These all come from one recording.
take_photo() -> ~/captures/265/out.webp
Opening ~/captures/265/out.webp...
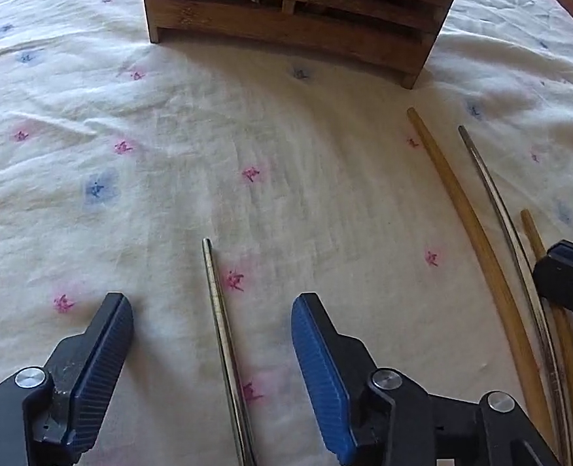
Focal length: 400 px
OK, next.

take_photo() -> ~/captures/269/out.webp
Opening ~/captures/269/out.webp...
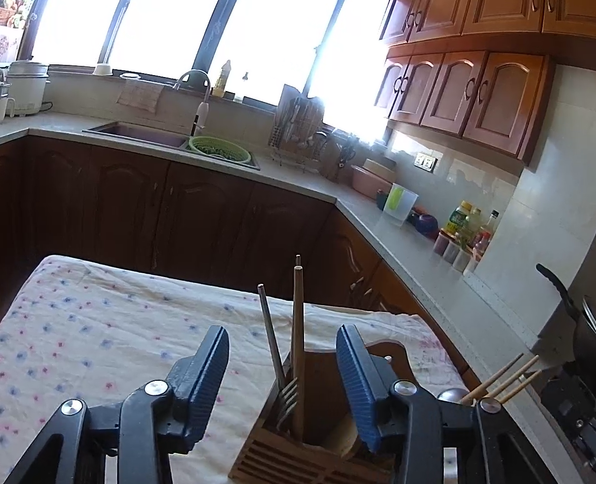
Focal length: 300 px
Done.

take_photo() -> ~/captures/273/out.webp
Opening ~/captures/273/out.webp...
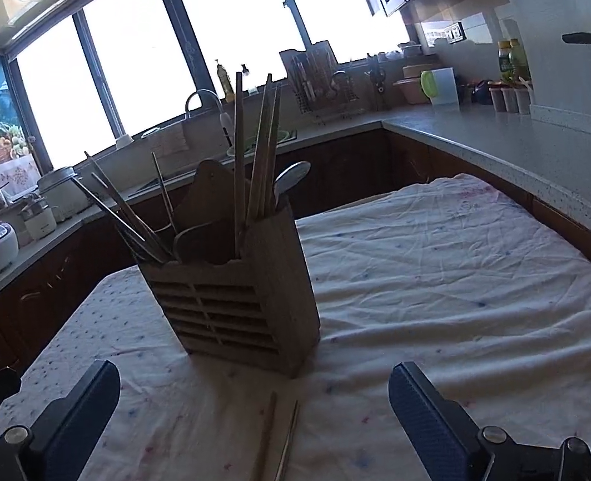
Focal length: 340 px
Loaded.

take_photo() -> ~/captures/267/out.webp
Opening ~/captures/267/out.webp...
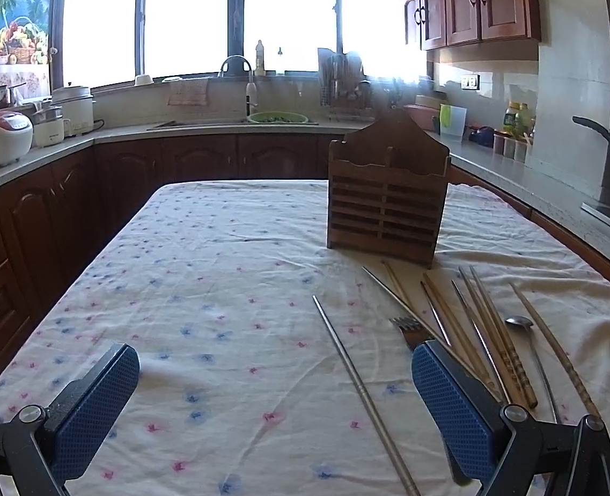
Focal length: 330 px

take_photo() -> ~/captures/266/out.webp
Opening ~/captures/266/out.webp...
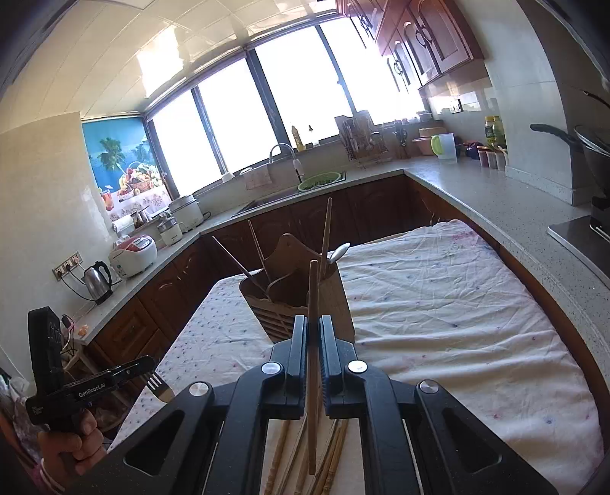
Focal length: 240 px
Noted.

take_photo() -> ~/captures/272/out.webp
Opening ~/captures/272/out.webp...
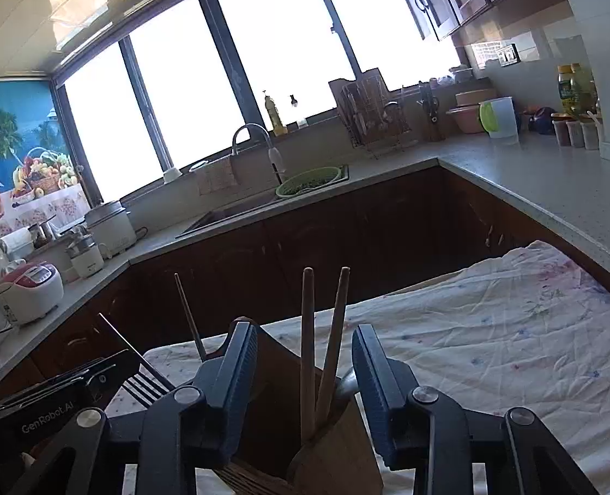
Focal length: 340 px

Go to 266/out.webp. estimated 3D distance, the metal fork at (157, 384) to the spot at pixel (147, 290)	110 cm
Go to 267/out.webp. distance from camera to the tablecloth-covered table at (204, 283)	34 cm
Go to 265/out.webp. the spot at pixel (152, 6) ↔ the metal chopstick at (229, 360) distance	16 cm
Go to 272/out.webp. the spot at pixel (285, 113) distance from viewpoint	174 cm
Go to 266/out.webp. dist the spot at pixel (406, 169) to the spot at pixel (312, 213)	61 cm
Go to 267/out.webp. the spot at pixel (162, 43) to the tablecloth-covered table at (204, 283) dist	213 cm
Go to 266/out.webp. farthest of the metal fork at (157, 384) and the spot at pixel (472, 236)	The spot at pixel (472, 236)
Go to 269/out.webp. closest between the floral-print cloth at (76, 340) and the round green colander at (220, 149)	The floral-print cloth
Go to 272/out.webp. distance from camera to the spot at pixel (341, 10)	159 cm
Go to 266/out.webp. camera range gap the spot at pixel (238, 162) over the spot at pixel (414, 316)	167 cm
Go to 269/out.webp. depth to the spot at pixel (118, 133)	129 cm
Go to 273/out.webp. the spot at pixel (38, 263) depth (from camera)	109 cm
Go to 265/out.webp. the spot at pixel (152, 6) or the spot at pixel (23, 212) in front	The spot at pixel (23, 212)
